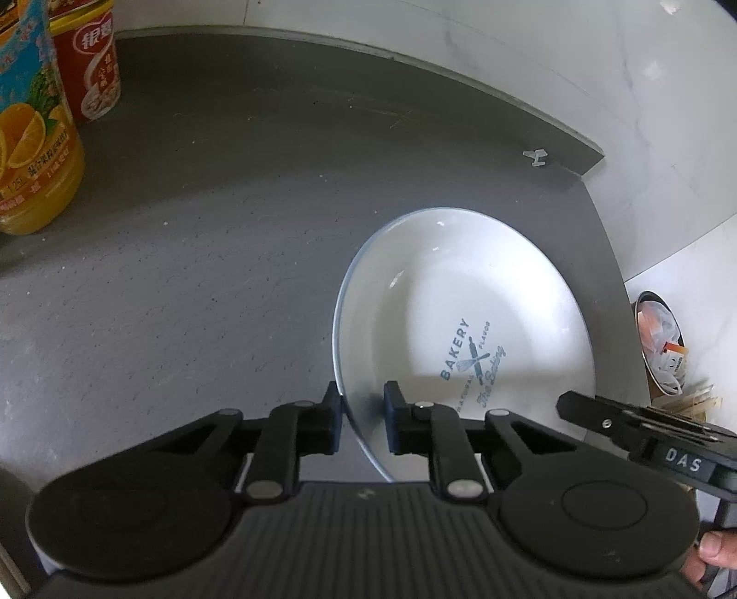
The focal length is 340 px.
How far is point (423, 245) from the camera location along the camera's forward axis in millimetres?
198

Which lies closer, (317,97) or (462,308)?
(462,308)

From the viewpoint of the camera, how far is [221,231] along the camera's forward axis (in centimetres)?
18.7

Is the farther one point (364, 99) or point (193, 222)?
point (364, 99)

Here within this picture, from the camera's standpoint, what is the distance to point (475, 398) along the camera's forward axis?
0.629ft

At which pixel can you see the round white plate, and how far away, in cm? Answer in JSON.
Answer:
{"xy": [465, 323], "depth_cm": 20.8}

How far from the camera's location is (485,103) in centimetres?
27.7

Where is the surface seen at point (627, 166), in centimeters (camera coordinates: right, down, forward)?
(38.4, -20.5, 36.2)

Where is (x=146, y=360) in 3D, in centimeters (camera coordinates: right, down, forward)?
(-11.2, 2.7, 14.9)

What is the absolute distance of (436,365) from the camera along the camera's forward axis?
19.1cm

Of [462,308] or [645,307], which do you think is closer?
[462,308]

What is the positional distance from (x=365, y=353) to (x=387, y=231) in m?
0.06

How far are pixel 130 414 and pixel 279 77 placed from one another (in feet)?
0.90

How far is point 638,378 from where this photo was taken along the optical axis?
27.0 cm

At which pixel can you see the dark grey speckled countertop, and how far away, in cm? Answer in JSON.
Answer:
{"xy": [207, 254], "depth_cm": 18.0}

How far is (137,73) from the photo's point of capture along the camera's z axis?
19.8 centimetres

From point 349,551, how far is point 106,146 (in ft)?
0.92

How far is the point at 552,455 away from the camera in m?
0.07

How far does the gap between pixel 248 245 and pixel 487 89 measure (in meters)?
0.27
